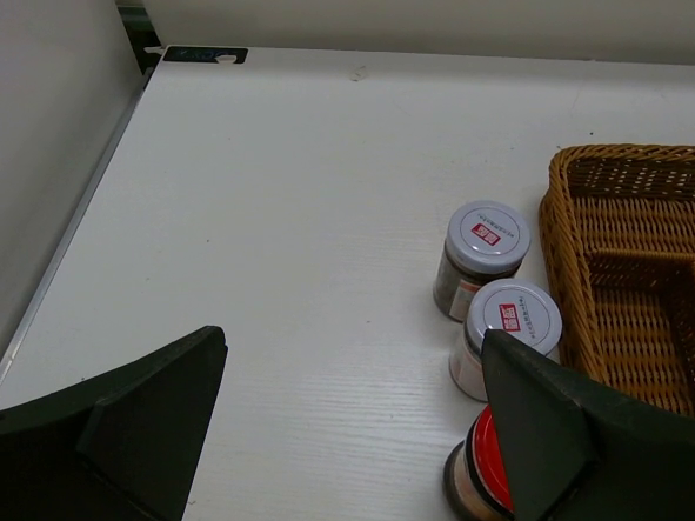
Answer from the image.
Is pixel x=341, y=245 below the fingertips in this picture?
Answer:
No.
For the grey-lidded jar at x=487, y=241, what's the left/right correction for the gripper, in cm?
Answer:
9 cm right.
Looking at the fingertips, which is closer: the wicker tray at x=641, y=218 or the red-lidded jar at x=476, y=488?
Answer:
The red-lidded jar.
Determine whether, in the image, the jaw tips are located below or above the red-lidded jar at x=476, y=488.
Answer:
Above.
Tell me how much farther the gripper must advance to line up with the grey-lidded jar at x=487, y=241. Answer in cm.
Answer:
16 cm.
